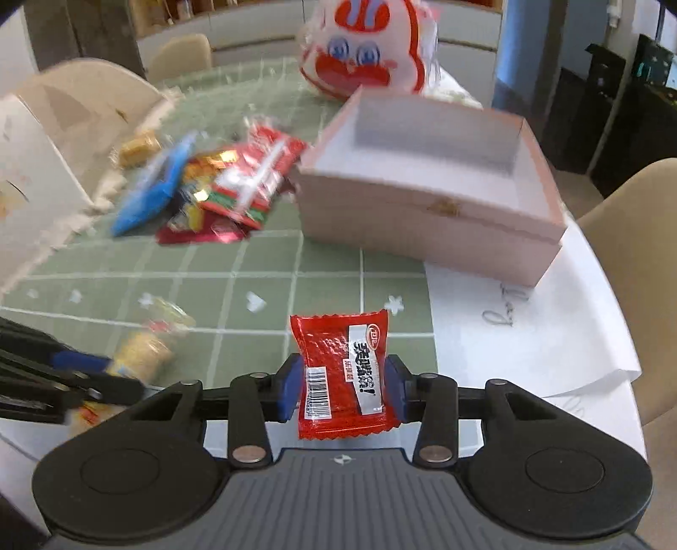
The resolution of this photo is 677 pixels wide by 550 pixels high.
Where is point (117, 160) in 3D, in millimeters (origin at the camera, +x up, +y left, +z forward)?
(176, 333, 369)

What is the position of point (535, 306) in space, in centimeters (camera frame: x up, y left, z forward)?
(-2.4, -15.4, 21.2)

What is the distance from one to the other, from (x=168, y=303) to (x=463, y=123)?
0.354 metres

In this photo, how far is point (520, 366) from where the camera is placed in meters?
0.184

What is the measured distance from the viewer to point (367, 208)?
0.219m

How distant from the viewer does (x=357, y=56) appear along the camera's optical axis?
1.215 ft

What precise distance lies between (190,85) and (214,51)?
0.801m

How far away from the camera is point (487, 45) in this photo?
99.9 centimetres

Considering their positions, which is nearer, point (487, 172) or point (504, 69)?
point (487, 172)

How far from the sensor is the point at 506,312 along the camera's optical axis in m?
0.211

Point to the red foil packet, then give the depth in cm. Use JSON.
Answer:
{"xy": [341, 373], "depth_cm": 12.6}

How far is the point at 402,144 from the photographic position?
0.353 metres

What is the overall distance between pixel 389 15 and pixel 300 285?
1.243 feet

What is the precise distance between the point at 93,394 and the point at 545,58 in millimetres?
3410

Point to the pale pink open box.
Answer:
(428, 186)

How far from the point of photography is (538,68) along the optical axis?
81.26 inches

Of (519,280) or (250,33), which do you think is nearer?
(519,280)

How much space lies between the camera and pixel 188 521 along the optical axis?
3.4cm

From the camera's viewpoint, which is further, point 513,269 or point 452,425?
point 513,269
